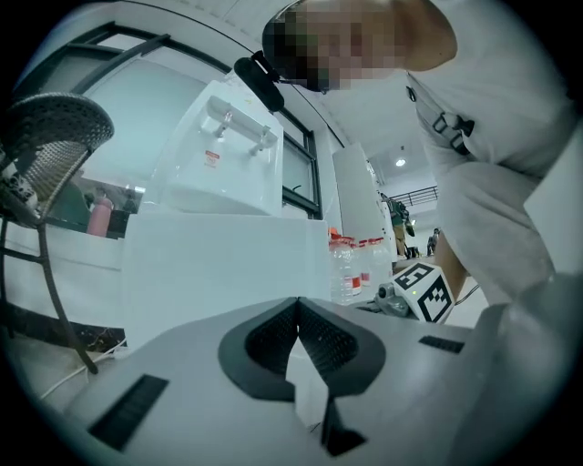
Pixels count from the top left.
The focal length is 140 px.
- Where along the depth axis is the bottles at pixel (x=346, y=265), counting from the camera?
- around 0.728 metres
- Say the depth of the spot at pixel (x=193, y=183).
- around 0.218 metres
- Using depth, how far is the bottles at pixel (x=346, y=265) from the spot at pixel (x=240, y=168)?
- around 0.695 metres
- What depth does the camera see the spot at pixel (x=356, y=195) at?
- around 1.457 metres
